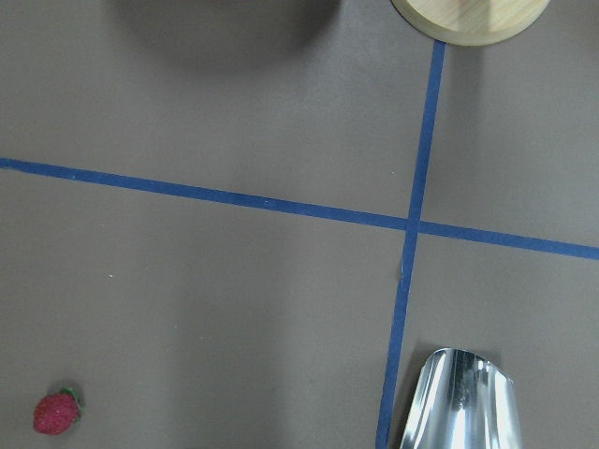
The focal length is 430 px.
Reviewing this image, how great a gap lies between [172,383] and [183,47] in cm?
28.1

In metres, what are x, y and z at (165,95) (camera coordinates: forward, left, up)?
(0.365, 0.114, 0.108)

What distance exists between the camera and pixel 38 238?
36.0cm

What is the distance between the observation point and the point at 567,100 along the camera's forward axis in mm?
360

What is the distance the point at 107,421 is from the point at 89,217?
168mm

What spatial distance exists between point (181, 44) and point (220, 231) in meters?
0.163

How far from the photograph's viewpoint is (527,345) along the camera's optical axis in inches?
13.77

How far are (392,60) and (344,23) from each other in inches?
2.01

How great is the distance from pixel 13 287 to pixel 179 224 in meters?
0.147

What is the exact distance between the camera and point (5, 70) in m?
0.369

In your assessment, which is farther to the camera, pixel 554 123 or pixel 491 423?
pixel 554 123

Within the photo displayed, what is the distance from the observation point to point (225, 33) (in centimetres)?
36.8

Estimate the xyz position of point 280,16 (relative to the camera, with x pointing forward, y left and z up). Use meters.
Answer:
(0.368, 0.017, 0.176)

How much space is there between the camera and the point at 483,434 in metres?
0.327

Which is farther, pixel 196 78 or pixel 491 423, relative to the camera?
pixel 196 78

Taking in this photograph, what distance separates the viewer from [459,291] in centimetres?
35.3

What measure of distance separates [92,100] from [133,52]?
5.4 cm

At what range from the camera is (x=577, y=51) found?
1.188 ft

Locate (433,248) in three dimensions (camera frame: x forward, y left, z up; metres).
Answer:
(0.355, -0.109, -0.021)

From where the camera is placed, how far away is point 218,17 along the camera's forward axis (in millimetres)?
369
